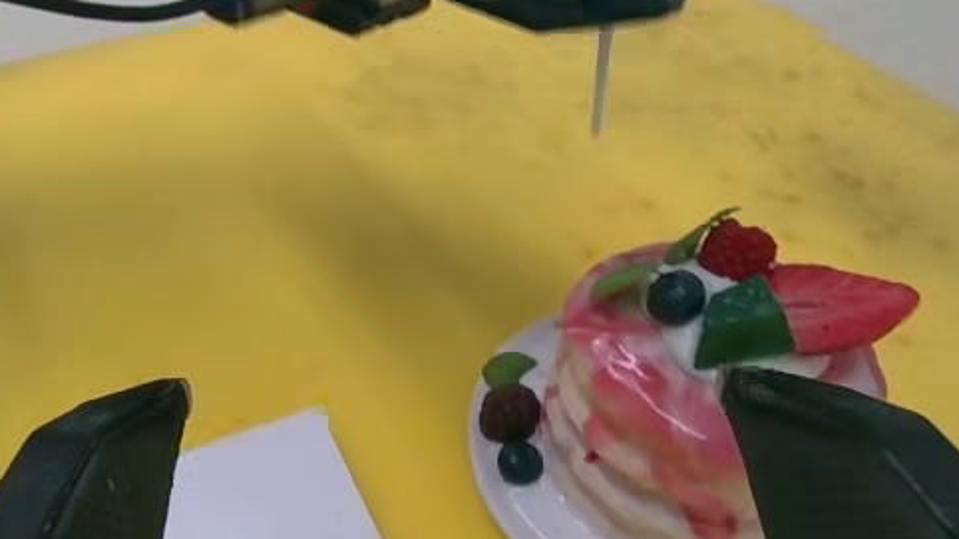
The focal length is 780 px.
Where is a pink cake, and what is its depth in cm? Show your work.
Position in the image: (645, 460)
Edge pixels: (607, 531), (778, 265)
Size in pixels = √((778 − 607)² + (531 − 265)²) = 316 px
Physical size ≈ 8.8 cm
Depth = focal length × physical size ÷ size in pixels = 780 × 8.8 ÷ 316 = 21.7 cm
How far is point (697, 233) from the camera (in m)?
0.213
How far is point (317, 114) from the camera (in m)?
0.396
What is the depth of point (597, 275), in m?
0.229
